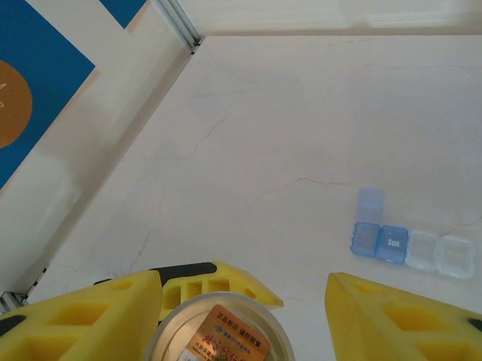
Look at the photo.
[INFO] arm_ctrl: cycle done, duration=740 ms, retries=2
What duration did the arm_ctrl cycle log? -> It logged a duration of 740 ms.
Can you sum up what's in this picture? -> Yellow gripper fingers are over a white marbled table with a blue and clear pill organizer on it, and a round lid with an orange label is near the fingers.
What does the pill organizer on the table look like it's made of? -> Translucent plastic
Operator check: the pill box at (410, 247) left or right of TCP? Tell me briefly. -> Right for the pill box at (410, 247).
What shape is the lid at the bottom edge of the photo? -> It's round, though the bottom of it is cut off by the frame.
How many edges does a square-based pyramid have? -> A square-based pyramid has eight edges.
